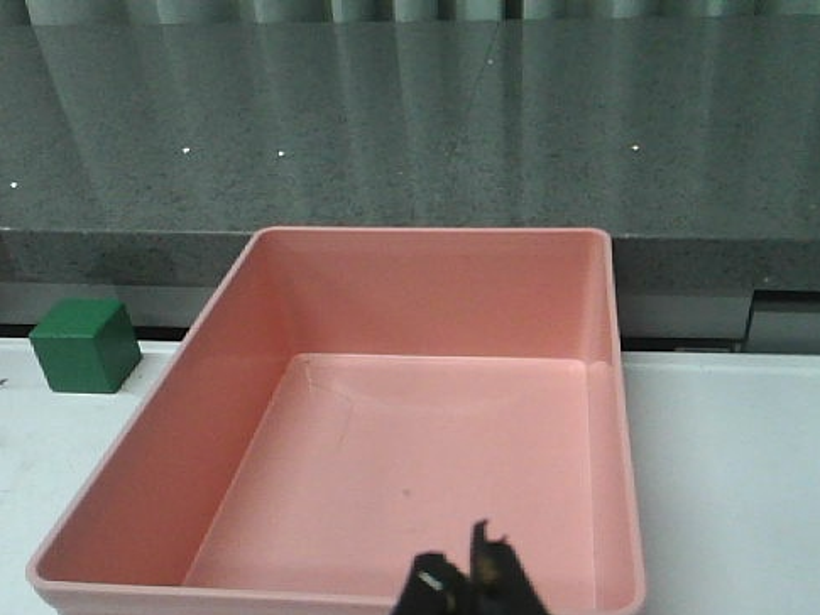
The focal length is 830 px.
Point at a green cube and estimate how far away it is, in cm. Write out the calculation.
Position in the image: (87, 347)
Edges: (84, 299), (84, 392)
Apparent size = 392 - 299 = 93 px
Physical size ~ 6.7 cm
Distance from the camera = focal length * physical size / apparent size = 830 * 6.7 / 93 = 59.8 cm
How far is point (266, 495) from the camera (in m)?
0.500
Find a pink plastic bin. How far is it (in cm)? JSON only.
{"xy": [379, 389], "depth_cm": 58.1}
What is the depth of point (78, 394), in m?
0.595
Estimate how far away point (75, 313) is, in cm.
59.4
